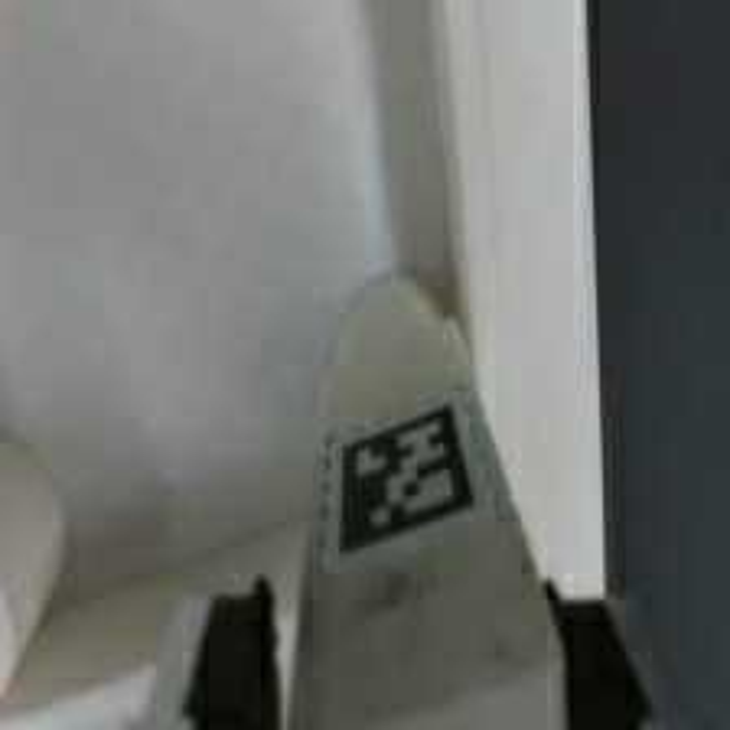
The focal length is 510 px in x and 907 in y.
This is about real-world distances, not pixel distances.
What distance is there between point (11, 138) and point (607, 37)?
0.155 meters

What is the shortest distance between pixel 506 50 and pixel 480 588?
2.70 inches

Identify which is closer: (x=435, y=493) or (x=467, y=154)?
(x=435, y=493)

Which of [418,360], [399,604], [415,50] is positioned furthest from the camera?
[415,50]

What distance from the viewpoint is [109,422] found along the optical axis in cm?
14.8

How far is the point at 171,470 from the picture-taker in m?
0.151

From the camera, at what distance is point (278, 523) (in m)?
0.156

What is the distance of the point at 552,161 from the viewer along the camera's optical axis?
0.114 m

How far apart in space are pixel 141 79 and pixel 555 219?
0.103m

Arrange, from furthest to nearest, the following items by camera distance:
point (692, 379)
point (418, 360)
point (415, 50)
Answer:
point (692, 379) → point (415, 50) → point (418, 360)

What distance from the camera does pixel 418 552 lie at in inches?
2.97

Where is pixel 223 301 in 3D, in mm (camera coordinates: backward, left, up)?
(-142, 41, 9)

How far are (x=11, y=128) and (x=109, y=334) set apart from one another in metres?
0.037

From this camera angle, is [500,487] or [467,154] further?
[467,154]

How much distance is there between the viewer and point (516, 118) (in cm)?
11.2

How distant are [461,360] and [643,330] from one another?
7.6 cm

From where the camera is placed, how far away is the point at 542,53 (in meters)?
0.109

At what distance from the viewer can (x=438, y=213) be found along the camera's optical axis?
14.0 centimetres

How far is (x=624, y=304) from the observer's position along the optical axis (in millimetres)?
149

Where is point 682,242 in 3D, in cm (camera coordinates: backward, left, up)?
(-14.6, -8.8, 1.9)

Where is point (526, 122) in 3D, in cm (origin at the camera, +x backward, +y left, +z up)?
(-11.2, -3.4, 2.9)

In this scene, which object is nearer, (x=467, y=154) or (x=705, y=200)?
(x=467, y=154)

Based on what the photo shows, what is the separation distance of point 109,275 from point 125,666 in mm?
59
